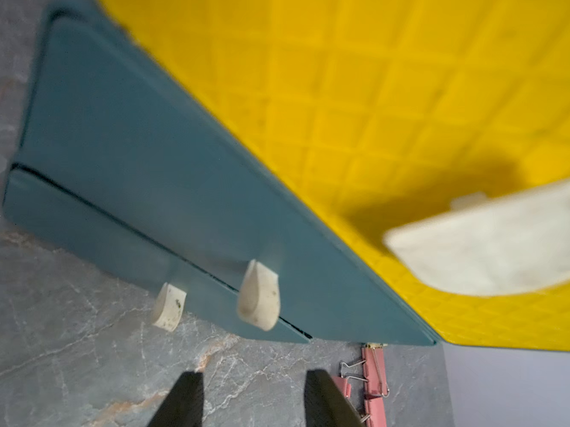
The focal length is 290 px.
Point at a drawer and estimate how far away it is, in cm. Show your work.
Pixel: (122, 139)
Edge pixels: (35, 75), (378, 277)
Span in the image = √((378 - 35)² + (277 - 75)²) = 398 px
Physical span ≈ 11.1 cm
Depth = focal length × physical span / span in the image = 290 × 11.1 / 398 = 8.1 cm
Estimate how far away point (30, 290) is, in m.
0.156
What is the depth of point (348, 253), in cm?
9.2
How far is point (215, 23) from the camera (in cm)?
4.7
